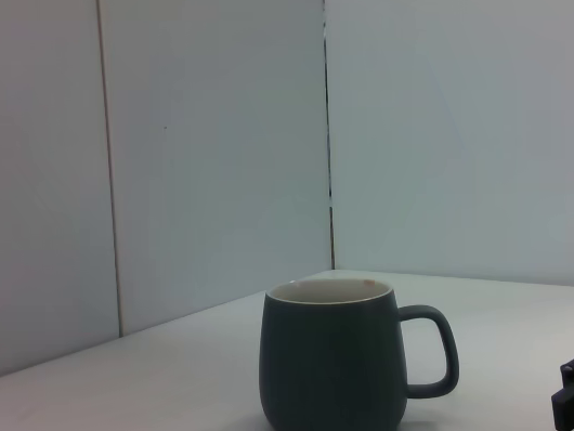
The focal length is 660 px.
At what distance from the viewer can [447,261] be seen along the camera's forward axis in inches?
34.17

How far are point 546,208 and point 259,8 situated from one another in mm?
422

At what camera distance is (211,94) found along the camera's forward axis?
754mm

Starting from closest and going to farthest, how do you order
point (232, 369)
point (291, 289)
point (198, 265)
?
point (291, 289)
point (232, 369)
point (198, 265)

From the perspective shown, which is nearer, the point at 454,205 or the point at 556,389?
the point at 556,389

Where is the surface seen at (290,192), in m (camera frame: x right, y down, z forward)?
(0.005, -0.031, 0.883)

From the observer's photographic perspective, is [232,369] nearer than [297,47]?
Yes

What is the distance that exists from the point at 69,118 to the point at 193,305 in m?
0.252

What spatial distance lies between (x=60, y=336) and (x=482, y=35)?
0.589 m

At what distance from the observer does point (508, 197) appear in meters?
0.812

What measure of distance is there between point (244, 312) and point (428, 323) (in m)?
0.206

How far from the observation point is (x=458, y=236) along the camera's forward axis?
0.856m

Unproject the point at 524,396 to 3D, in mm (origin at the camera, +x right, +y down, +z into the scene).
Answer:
(157, 120, 443)

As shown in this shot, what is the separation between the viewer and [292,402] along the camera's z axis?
1.249 feet

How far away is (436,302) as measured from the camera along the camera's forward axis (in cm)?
72.5

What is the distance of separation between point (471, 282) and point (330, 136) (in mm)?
289

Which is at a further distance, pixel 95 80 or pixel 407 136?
pixel 407 136

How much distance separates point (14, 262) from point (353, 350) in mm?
332

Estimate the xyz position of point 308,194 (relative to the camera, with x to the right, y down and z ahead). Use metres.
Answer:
(0.029, -0.029, 0.916)

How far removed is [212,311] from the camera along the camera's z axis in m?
0.750

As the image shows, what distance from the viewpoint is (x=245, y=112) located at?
2.634 feet

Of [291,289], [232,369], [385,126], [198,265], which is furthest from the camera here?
[385,126]

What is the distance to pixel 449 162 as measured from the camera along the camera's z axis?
0.852m
